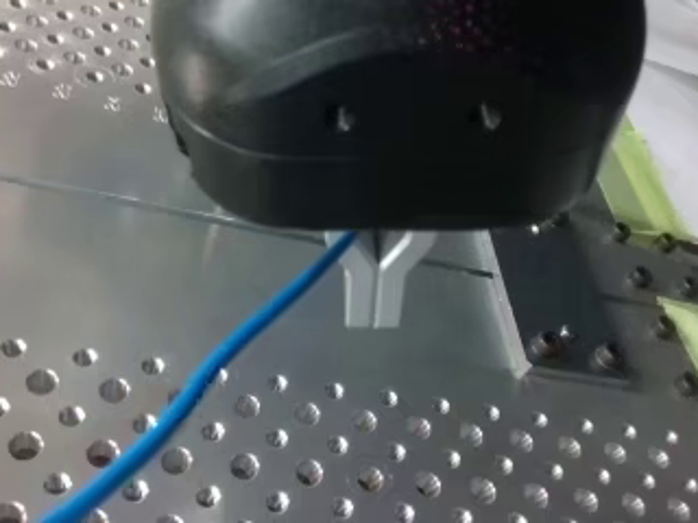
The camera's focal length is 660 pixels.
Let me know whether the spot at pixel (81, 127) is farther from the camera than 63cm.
Nope.
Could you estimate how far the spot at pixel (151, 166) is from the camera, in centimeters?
26.1cm.
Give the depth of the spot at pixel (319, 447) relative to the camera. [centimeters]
20.6cm.
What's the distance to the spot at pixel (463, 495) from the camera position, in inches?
8.4in.
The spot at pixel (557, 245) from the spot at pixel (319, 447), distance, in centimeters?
16.7cm.
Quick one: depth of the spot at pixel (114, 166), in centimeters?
25.3cm.
